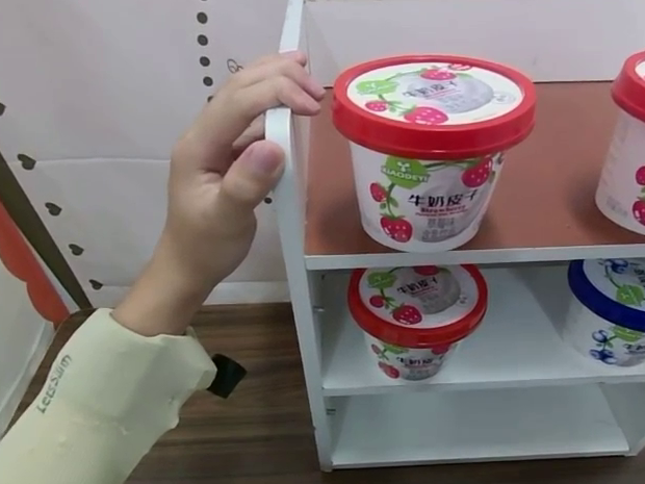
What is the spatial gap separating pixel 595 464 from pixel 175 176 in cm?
48.7

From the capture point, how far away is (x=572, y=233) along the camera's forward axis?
0.285 meters

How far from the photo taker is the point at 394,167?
9.38 inches

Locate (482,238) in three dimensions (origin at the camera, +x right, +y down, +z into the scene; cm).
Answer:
(9.1, -0.2, 28.5)

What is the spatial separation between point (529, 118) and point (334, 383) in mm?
254

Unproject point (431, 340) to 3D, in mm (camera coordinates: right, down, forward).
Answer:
(76, 77, 347)

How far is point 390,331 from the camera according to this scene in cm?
34.3

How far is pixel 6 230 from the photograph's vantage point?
0.585 metres

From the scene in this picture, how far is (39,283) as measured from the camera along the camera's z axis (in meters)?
0.632

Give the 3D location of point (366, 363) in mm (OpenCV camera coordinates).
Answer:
(35, 108, 397)

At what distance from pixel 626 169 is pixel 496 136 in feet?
0.332

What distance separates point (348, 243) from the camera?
0.964 feet

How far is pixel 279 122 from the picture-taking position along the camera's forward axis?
0.245m

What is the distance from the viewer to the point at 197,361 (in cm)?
30.4

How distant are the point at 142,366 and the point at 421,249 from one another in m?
0.169

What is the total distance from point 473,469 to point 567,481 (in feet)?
0.296

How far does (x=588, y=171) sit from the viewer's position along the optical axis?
33.3 cm

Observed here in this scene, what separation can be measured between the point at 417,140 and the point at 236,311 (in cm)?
52.1
